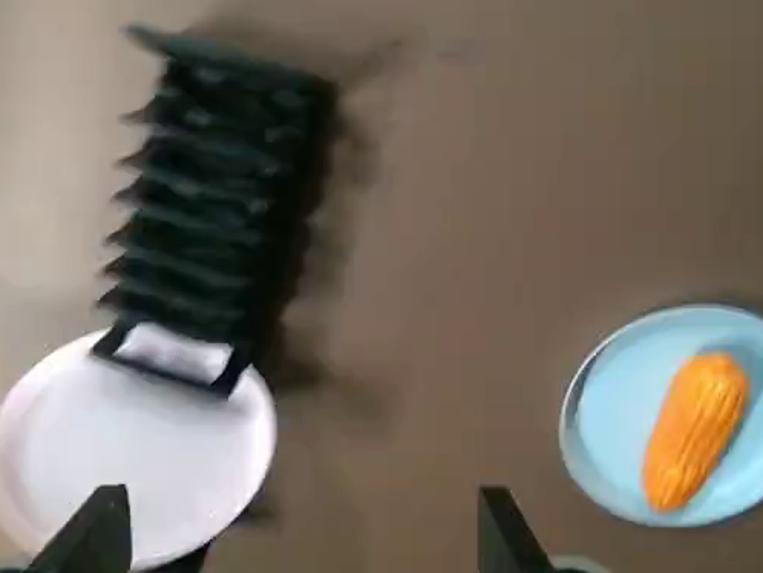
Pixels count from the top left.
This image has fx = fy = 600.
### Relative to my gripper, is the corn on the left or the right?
right

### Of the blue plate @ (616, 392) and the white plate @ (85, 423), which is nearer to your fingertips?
the white plate

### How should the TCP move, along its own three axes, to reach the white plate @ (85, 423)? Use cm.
left by 17.6 centimeters, down by 7.6 centimeters, forward by 26.1 centimeters

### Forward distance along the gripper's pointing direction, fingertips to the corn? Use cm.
26.1 centimeters

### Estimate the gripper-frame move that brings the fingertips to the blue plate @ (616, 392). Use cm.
right by 22.4 centimeters, down by 6.6 centimeters, forward by 30.3 centimeters

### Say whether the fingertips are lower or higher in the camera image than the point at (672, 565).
higher

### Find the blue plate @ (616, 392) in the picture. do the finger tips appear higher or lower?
lower

